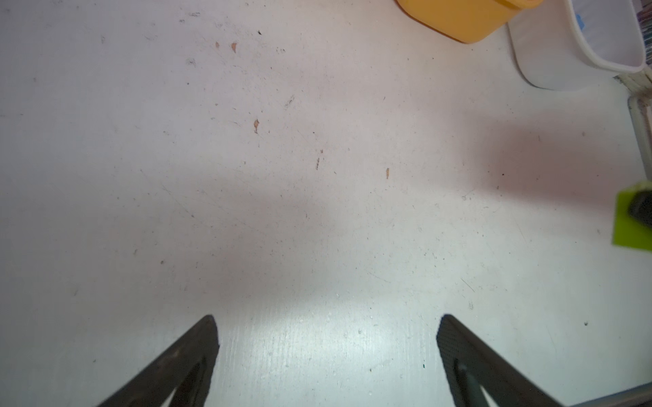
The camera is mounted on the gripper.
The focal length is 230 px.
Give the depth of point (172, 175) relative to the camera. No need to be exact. Around 0.16 meters
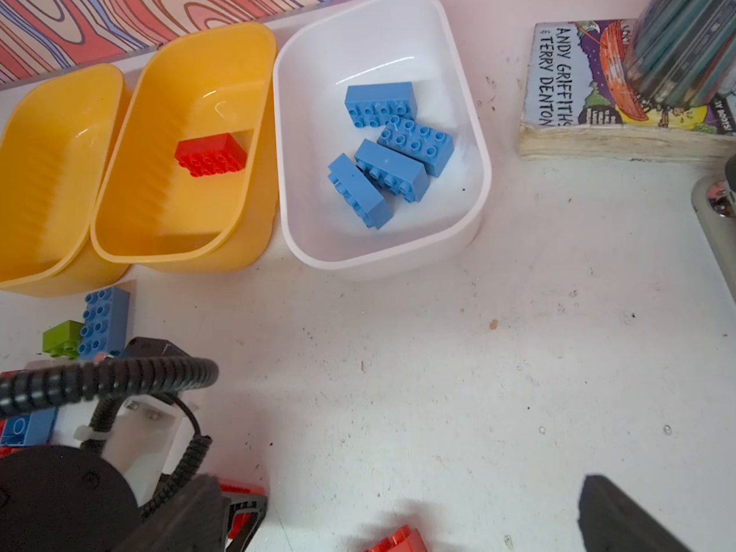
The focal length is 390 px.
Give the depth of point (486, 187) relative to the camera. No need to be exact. Around 0.26 meters
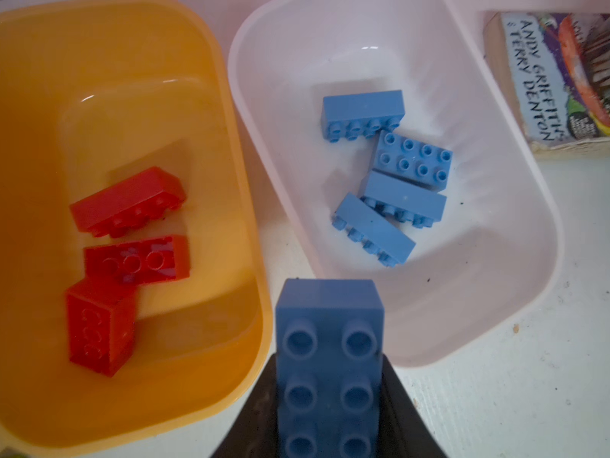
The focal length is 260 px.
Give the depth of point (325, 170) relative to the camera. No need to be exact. Around 0.22 meters
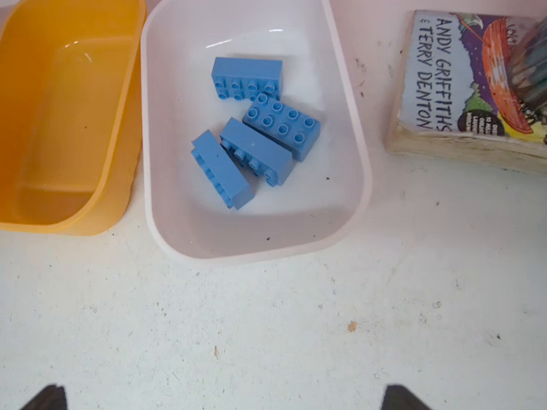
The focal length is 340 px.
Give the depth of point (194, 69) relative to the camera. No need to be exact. Around 0.35 meters
